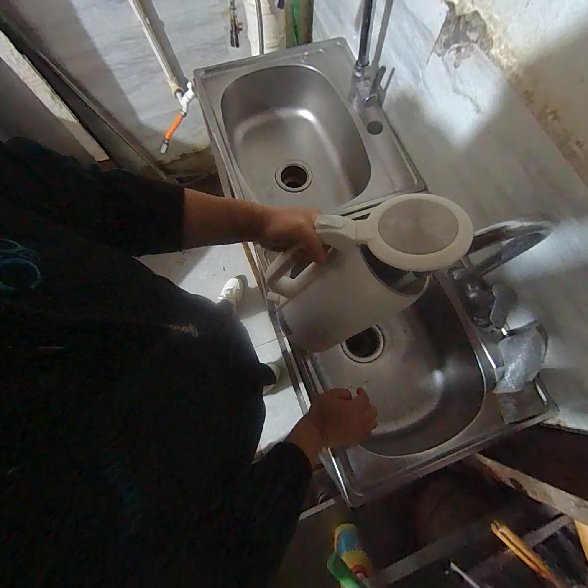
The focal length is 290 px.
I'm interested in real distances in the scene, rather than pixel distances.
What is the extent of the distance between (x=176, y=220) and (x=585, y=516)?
2.154 feet

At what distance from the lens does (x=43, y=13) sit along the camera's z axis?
0.785 m

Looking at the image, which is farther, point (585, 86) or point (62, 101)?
point (62, 101)

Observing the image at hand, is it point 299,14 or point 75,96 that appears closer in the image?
point 299,14

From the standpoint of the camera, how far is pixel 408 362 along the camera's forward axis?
741 mm

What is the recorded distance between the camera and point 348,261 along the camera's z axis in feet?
1.308

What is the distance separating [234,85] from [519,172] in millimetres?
695

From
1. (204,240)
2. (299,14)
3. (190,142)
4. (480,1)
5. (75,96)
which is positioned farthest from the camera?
(190,142)

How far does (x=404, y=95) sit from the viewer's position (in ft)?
2.110

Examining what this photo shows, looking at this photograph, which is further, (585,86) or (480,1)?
(480,1)

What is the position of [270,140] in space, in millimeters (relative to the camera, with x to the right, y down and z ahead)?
(-70, -465, 879)

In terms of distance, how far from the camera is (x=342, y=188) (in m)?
0.871

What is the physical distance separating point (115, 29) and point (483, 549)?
4.914 ft

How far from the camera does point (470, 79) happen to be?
18.67 inches

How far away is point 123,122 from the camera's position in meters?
1.085

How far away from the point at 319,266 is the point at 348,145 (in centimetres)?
60.2

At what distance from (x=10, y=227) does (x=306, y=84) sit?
796mm

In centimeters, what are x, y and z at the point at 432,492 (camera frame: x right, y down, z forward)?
(34.6, 49.7, 72.9)

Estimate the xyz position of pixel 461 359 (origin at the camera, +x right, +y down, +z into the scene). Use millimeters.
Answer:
(393, 152, 681)

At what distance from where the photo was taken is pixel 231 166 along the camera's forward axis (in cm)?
71.8

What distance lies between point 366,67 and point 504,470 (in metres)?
0.859

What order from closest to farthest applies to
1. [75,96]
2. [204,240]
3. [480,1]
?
[204,240] < [480,1] < [75,96]

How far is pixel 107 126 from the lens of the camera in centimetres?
105.2
